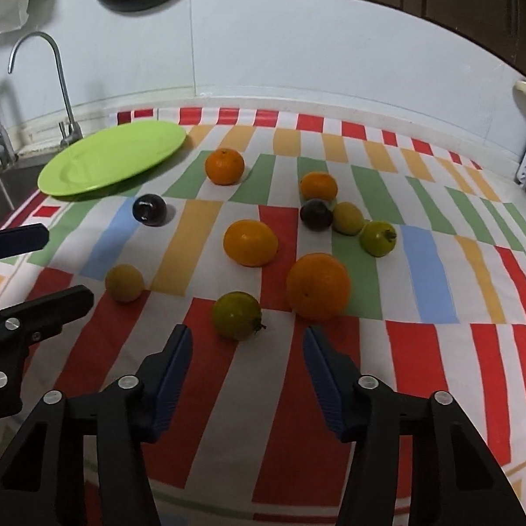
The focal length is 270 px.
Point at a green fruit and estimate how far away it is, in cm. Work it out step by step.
Location: (237, 315)
Edge pixels: (213, 324), (260, 307)
Size in the image = √((260 − 213)² + (324 − 307)²) = 50 px
Physical size ≈ 2.8 cm
Distance from the camera = focal length × physical size / size in the image = 270 × 2.8 / 50 = 15.1 cm
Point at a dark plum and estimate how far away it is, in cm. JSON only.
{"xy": [150, 208], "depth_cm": 21.4}
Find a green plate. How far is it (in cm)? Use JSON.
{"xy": [114, 156], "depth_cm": 32.8}
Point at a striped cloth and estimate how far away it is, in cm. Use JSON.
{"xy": [410, 364], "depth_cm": 13.8}
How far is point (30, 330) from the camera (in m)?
0.08
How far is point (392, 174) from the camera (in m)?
0.30
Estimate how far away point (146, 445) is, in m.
0.11
